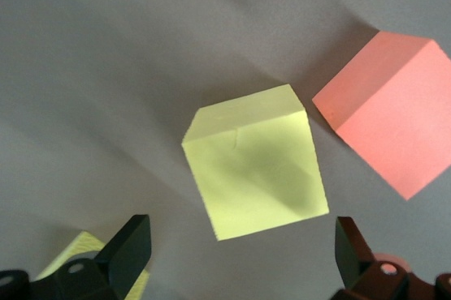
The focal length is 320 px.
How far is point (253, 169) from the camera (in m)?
0.151
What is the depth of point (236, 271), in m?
0.251
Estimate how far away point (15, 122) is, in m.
0.205
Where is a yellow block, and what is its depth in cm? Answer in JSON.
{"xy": [85, 243], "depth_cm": 22.7}
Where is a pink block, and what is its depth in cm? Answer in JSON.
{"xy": [400, 104], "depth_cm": 14.9}
